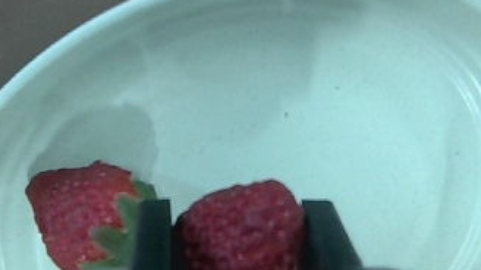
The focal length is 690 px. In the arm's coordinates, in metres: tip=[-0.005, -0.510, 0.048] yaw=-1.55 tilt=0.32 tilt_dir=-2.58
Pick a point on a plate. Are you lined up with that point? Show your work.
Plate: pixel (371, 85)
Spot straight below the gripper: (238, 238)
Error right in the image ≈ 0.046 m
Error up in the image ≈ 0.014 m
Image right, in the arm's axes = (cos(yaw), sin(yaw)) = (cos(-1.55), sin(-1.55)) = (0.021, -1.000)
Image up, in the arm's axes = (-sin(yaw), cos(yaw)) = (1.000, 0.021)
Move = error right · image right + error up · image up = 0.046 · (0.021, -1.000) + 0.014 · (1.000, 0.021) = (0.015, -0.046) m
New position = tip + move = (-0.005, -0.510) + (0.015, -0.046) = (0.010, -0.556) m
Length of the move = √(0.015² + (-0.046)²) = 0.048 m
Lined up (within 0.02 m)? 0.048 ≥ 0.02, so no
